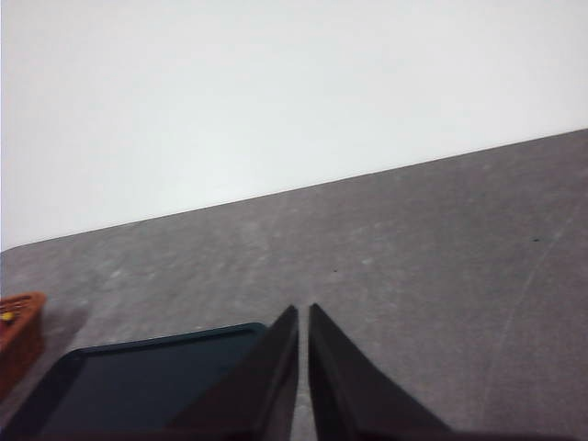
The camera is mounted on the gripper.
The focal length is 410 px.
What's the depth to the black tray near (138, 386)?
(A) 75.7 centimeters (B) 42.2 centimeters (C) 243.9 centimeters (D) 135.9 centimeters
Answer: B
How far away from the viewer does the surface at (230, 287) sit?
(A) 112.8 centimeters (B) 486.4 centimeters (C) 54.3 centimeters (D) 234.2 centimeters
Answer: C
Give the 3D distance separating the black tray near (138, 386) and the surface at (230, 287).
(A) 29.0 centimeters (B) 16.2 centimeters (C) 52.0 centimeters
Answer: B
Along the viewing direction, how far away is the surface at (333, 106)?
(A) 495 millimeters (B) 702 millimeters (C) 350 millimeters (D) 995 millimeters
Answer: B
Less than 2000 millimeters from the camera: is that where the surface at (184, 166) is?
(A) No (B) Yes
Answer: B
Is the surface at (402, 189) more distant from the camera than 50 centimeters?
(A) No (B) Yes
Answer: B
